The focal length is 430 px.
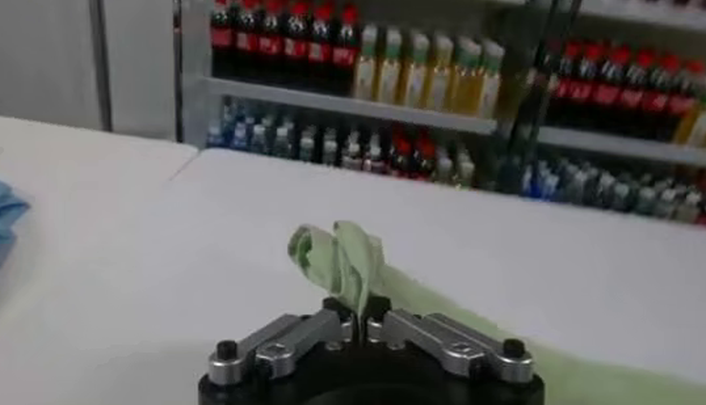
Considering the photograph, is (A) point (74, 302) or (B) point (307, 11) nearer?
(A) point (74, 302)

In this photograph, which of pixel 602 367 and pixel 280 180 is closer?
pixel 602 367

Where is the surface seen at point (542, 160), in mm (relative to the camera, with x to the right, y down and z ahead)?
(648, -144, 1499)

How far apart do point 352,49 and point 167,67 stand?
3.253 feet

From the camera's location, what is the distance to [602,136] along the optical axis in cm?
127.7

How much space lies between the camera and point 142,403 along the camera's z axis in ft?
0.880

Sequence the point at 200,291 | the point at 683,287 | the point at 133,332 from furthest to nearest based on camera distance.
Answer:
1. the point at 683,287
2. the point at 200,291
3. the point at 133,332

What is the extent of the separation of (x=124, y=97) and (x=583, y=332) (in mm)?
2020

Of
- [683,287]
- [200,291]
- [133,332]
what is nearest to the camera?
[133,332]

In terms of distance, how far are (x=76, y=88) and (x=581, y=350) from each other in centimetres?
213.3

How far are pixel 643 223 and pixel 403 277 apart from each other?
0.397 meters

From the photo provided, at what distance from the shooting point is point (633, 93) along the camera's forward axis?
1255 millimetres

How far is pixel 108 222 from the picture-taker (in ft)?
1.402

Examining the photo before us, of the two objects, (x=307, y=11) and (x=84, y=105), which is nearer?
(x=307, y=11)

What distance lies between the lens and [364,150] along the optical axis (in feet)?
4.507

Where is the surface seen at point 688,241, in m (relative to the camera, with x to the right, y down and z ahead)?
(0.437, 0.051, 0.578)

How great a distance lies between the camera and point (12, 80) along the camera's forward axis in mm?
1833

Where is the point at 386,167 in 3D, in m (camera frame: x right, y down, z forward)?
(0.103, -0.111, 1.354)

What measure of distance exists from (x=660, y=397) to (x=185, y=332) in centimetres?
36.6

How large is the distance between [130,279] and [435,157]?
114.9 cm

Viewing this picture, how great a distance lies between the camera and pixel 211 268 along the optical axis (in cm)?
38.9

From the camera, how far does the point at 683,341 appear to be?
0.402 m

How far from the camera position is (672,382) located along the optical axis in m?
0.355
